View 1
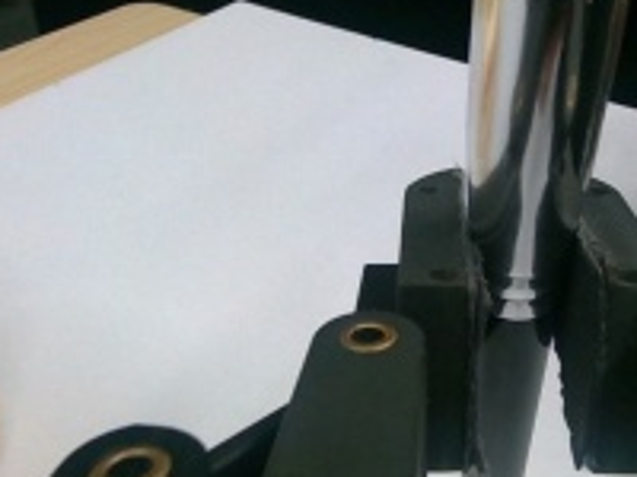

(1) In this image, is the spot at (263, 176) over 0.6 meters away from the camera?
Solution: no
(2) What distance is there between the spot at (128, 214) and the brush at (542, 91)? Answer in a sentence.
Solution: I'd say 0.31 meters.
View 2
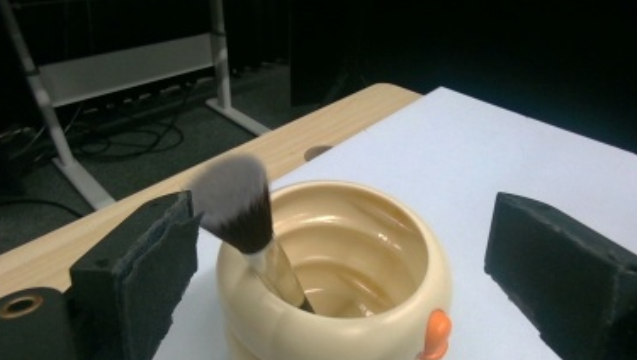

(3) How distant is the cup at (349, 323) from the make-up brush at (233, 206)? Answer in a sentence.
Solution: That's roughly 0.06 meters.
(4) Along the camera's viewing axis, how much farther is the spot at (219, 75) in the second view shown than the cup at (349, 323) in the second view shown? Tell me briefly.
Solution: by 1.58 meters
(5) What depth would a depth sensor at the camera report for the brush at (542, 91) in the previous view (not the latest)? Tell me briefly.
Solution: About 0.07 meters from the camera.
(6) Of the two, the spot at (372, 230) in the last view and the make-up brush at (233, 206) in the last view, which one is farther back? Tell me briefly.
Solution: The spot at (372, 230) in the last view, by depth.
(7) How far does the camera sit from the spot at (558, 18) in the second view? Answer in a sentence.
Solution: The camera is 0.70 meters from the spot at (558, 18) in the second view.
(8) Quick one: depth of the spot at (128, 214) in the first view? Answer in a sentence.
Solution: The spot at (128, 214) in the first view sits about 0.35 meters away.
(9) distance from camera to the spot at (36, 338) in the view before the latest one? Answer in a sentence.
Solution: That's 0.29 meters.
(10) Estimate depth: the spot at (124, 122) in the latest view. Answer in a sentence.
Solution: It's about 1.73 meters away.
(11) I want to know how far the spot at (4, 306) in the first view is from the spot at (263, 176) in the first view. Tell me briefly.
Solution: About 0.14 meters apart.
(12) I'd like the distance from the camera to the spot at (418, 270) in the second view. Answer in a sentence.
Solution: It's roughly 0.17 meters from the lens.
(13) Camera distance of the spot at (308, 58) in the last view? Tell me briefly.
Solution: 1.49 meters or so.
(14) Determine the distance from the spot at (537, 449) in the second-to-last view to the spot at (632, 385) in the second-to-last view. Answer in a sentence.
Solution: I'd say 0.19 meters.
